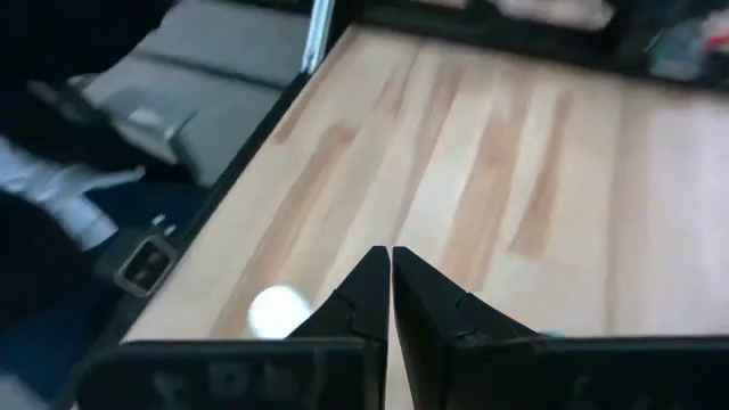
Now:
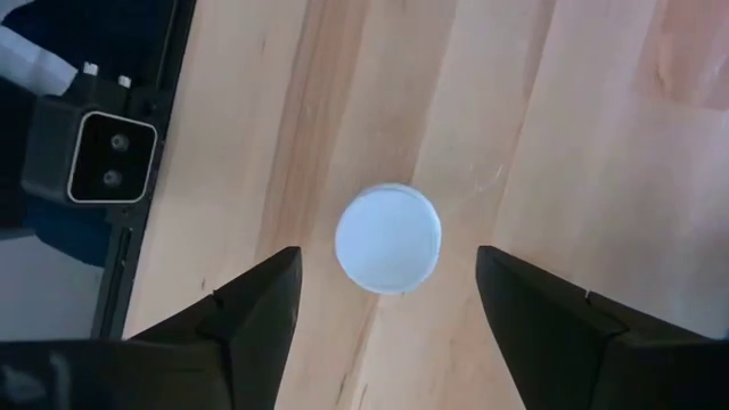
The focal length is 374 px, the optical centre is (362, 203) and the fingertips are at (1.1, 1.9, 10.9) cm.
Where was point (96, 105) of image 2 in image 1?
[152, 235]
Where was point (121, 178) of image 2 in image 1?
[146, 275]
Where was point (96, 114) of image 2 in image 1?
[149, 240]
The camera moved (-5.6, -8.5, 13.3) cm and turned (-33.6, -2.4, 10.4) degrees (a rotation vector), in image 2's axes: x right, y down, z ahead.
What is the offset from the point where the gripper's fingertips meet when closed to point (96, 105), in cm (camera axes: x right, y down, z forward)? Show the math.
Same point in image 1: (152, 235)
Lens distortion: small
Without the rotation = (152, 235) rotated by (33.6, 2.4, -10.4) degrees = (141, 44)
Shift in y = 44 - 105 = -61 px
Pixels from centre = 44 - 203 = -159 px
Depth = (focal length * move down - pixels from centre * move ahead) / shift = (374 * (-8.5) - (-159) * 13.3) / (-61) = (-3179 - (-2114.7)) / (-61) = -1064.3 / (-61) = 17.4 cm
Right of the camera ≈ -12.5 cm
Down from the camera ≈ -4.7 cm
Offset = (right, down, depth) - fingertips = (-12.5, -4.7, 17.4) - (1.1, 1.9, 10.9) = (-13.6, -6.6, 6.5) cm
Between the fingers? no
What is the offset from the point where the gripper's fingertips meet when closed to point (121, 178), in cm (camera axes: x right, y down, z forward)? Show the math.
Same point in image 1: (146, 275)
Lens distortion: small
Without the rotation = (146, 275) rotated by (33.6, 2.4, -10.4) degrees = (156, 88)
Shift in y = 88 - 178 = -90 px
Pixels from centre = 88 - 203 = -115 px
Depth = (focal length * move down - pixels from centre * move ahead) / shift = (374 * (-8.5) - (-115) * 13.3) / (-90) = (-3179 - (-1529.5)) / (-90) = -1649.5 / (-90) = 18.3 cm
Right of the camera = (x - centre x) * depth / focal length = (121 - 362) * 18.3 / 374 = -11.8 cm
Down from the camera = (y - centre y) * depth / focal length = (178 - 203) * 18.3 / 374 = -1.2 cm
Offset = (right, down, depth) - fingertips = (-11.8, -1.2, 18.3) - (1.1, 1.9, 10.9) = (-12.9, -3.1, 7.4) cm
Between the fingers? no
